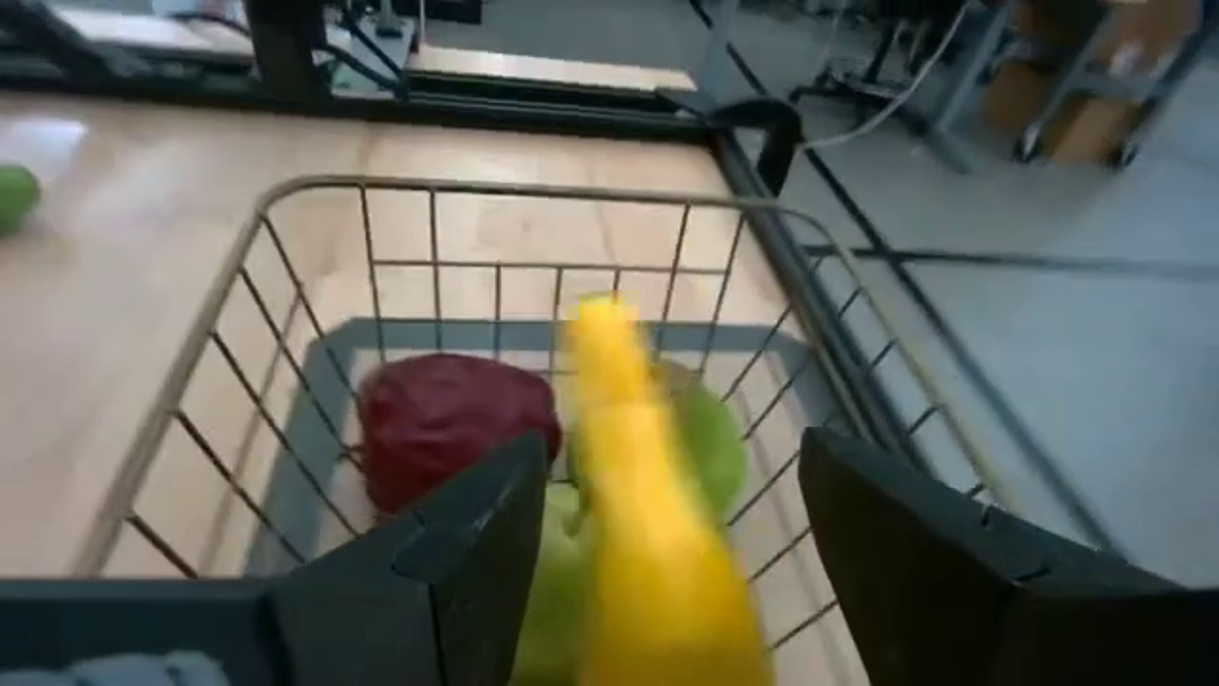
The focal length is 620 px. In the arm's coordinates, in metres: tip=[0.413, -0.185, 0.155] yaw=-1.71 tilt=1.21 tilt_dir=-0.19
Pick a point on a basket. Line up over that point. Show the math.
Basket: at (494, 191)
Spot straight below the gripper: (656, 496)
Offset right in the image ≈ -0.051 m
Offset up in the image ≈ 0.148 m
Image right, in the arm's axes = (cos(yaw), sin(yaw)) = (cos(-1.71), sin(-1.71)) = (-0.139, -0.990)
Image up, in the arm's axes = (-sin(yaw), cos(yaw)) = (0.990, -0.139)
Move = offset right * image right + offset up * image up = -0.051 * (-0.139, -0.990) + 0.148 * (0.990, -0.139) = (0.154, 0.030) m
Target = tip + move = (0.413, -0.185) + (0.154, 0.030) = (0.567, -0.155) m
Length of the move = sqrt(0.154^2 + 0.030^2) = 0.157 m
Already lined up (within 0.02 m)? 0.157 >= 0.02, so no
